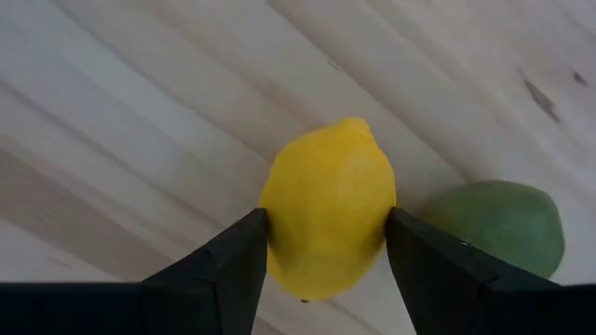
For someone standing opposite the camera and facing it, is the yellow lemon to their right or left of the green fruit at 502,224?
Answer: Right
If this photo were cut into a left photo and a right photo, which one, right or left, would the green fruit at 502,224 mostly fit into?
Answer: Right
